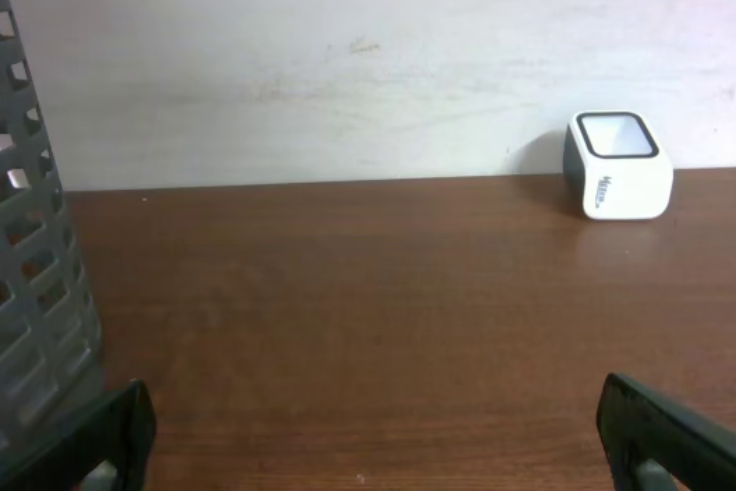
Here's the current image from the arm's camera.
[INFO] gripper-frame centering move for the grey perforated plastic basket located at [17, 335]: 0.198 m left; 0.082 m down.
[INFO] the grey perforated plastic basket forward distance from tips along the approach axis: 0.126 m.
